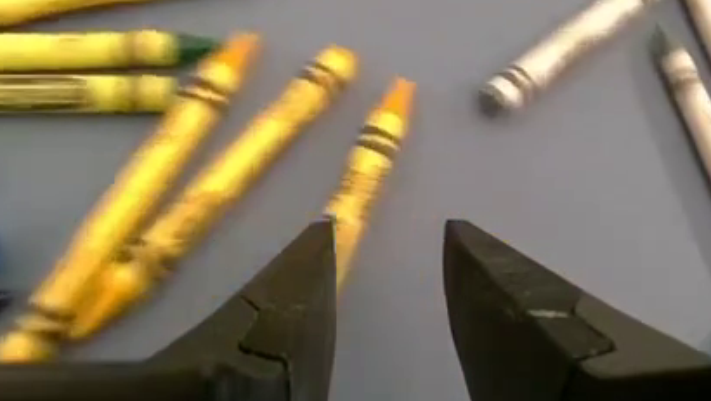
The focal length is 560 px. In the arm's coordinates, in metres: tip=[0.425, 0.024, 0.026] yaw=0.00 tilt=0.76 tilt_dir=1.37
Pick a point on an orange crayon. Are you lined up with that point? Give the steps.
Orange crayon: at (370, 164)
Where the gripper would land if lowered vertically: (360, 281)
Offset right in the picture: about 0.001 m
Offset up in the picture: about 0.027 m
Picture right, in the arm's axes = (cos(yaw), sin(yaw)) = (cos(0.00), sin(0.00)) = (1.000, 0.000)
Picture up, in the arm's axes = (-sin(yaw), cos(yaw)) = (0.000, 1.000)
Move = offset right * picture right + offset up * picture up = 0.001 * (1.000, 0.000) + 0.027 * (0.000, 1.000) = (0.001, 0.027) m
Goal = tip + move = (0.425, 0.024) + (0.001, 0.027) = (0.426, 0.051) m
Distance to move = sqrt(0.001^2 + 0.027^2) = 0.027 m
Lined up (within 0.02 m)? 0.027 >= 0.02, so no
